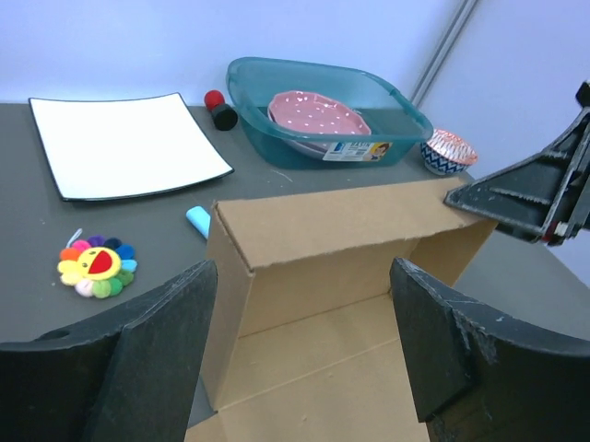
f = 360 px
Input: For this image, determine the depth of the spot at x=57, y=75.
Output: Roughly 54.3 centimeters.
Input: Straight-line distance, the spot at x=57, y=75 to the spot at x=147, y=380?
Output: My estimate is 62.2 centimeters.
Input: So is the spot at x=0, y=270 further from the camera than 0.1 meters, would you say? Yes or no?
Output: yes
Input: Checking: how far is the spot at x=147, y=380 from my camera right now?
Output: The camera is 8.6 centimeters from the spot at x=147, y=380.
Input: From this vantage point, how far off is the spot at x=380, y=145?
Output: The depth is 61.1 centimeters.
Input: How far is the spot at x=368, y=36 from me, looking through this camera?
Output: Roughly 74.6 centimeters.
